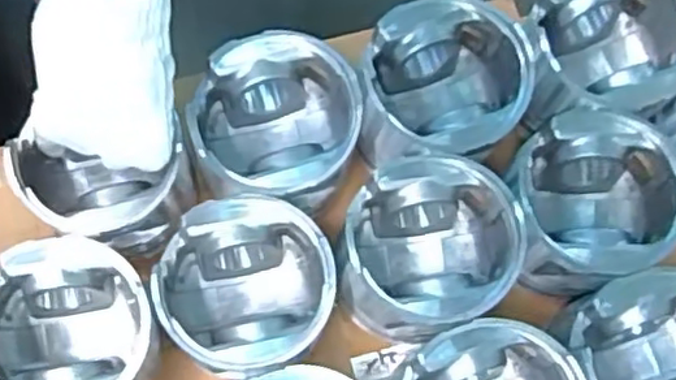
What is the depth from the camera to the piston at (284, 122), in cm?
53.7
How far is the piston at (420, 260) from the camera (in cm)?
52.7
